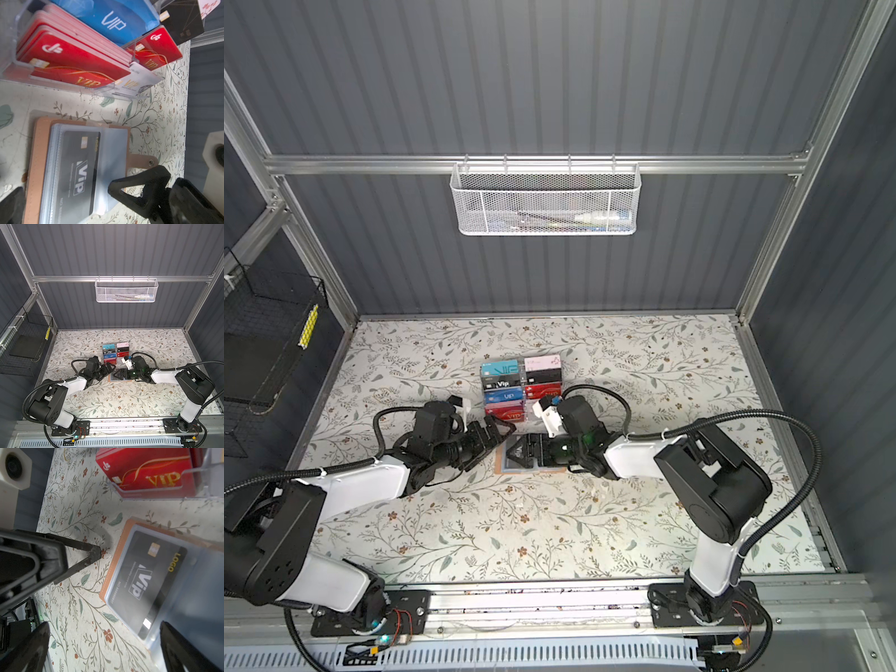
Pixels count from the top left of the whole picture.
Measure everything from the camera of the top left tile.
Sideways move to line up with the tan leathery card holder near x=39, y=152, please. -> With respect to the gripper tips, the lateral displacement of the tan leathery card holder near x=39, y=152 is 4.6 centimeters to the left.
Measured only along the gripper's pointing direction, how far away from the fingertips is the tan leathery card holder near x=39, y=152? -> Along the tool axis, the tan leathery card holder near x=39, y=152 sits beyond the tool tip by 3.2 centimeters.
